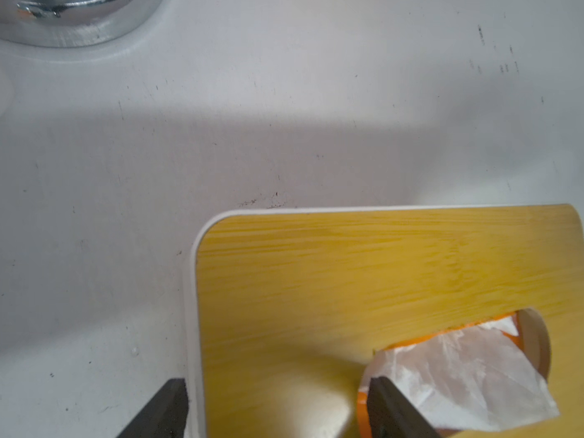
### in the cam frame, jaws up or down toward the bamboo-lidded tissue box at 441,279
up

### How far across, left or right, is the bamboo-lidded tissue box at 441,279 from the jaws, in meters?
right: 0.073 m

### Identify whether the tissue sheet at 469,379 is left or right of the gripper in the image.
right

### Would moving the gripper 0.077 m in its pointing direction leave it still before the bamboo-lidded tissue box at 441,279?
no

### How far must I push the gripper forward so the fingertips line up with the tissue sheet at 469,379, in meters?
0.010 m

